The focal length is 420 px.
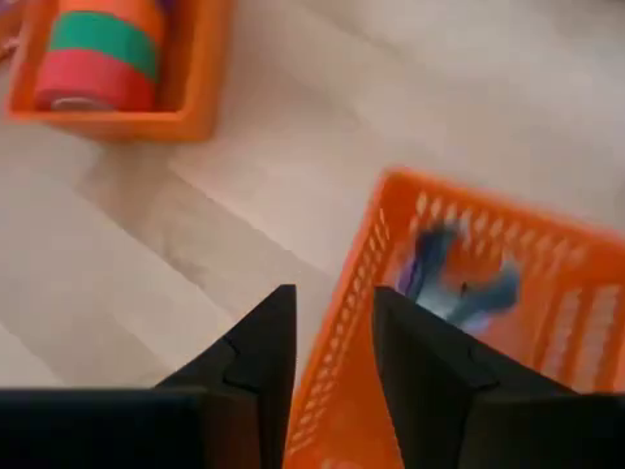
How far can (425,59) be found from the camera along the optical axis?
26.6cm

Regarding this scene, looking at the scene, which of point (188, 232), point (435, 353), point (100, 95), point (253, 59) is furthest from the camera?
point (253, 59)

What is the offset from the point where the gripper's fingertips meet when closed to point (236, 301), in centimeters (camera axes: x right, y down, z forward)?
(-5.1, 2.0, 13.1)

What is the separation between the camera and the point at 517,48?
0.857ft

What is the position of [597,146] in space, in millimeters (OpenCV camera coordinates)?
(160, -50, 241)

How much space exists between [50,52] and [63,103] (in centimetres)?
2.8

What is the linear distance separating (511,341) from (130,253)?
21.9 cm

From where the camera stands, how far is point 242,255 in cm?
24.6

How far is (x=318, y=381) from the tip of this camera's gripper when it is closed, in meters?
0.096

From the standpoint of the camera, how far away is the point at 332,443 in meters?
0.213

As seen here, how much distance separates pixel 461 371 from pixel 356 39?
10.13 inches

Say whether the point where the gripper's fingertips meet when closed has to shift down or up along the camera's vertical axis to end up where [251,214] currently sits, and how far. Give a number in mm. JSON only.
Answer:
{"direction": "up", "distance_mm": 30}

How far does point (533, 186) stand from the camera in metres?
0.239

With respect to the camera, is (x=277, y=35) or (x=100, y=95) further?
(x=277, y=35)

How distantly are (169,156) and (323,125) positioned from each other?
0.100m

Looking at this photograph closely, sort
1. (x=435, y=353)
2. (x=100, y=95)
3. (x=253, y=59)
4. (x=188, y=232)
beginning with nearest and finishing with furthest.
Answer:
(x=435, y=353)
(x=100, y=95)
(x=188, y=232)
(x=253, y=59)

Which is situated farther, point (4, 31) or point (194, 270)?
point (4, 31)

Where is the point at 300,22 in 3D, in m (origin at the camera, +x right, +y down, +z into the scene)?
(-0.009, -0.143, 0.284)

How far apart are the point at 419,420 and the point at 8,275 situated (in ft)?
0.920

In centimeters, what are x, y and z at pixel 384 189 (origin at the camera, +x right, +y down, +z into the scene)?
(3.2, -2.0, 19.1)

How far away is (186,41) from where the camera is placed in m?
0.287

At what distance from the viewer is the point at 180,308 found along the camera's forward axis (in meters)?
0.243

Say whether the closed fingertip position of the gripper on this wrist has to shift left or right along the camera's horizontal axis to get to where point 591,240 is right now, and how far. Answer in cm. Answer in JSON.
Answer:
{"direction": "right", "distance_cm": 10.9}

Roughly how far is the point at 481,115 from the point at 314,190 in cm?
10.8

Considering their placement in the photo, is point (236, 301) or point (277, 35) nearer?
point (236, 301)

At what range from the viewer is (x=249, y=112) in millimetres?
270

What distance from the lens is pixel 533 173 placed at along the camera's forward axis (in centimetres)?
24.1
